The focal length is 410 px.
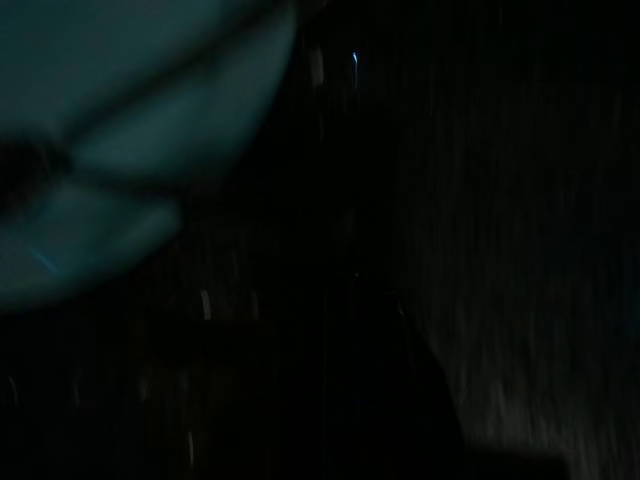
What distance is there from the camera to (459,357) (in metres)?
0.115

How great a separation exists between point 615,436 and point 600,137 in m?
0.082

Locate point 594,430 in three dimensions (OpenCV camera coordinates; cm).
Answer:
(7.6, 5.2, 11.0)

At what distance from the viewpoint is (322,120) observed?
0.431ft

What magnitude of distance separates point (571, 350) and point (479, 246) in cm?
3.8

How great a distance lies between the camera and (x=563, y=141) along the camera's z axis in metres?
0.114

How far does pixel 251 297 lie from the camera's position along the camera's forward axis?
0.127 meters

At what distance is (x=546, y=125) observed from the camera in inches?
4.54

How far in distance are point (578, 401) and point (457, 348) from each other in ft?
0.117

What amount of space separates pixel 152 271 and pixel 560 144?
0.130 metres

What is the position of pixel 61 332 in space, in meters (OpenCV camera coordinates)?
(-0.087, 0.032, 0.139)

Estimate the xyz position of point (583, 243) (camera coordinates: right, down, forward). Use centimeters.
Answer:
(7.4, 0.2, 11.2)

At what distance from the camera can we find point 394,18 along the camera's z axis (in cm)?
13.2

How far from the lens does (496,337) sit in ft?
0.373

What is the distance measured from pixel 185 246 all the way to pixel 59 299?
0.163 feet

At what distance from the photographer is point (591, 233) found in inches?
4.39

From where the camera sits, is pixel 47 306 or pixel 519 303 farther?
pixel 47 306

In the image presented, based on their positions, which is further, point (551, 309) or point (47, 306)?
point (47, 306)

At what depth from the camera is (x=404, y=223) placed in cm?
11.9

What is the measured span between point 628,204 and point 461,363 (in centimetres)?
6.3
